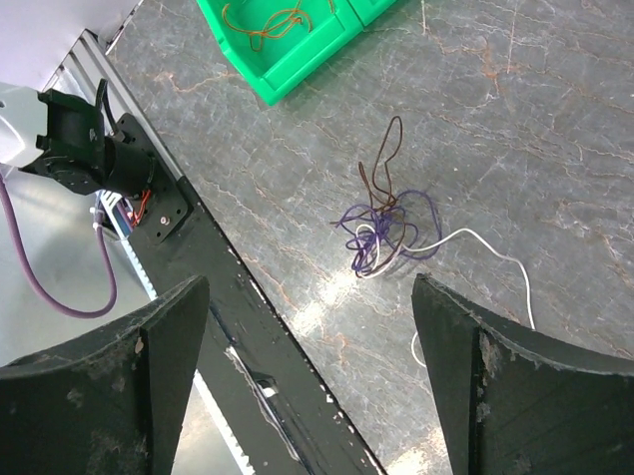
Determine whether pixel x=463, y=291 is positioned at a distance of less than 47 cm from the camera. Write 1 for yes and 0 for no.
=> 1
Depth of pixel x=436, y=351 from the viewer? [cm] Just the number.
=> 12.4
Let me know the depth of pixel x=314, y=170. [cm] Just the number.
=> 40.3
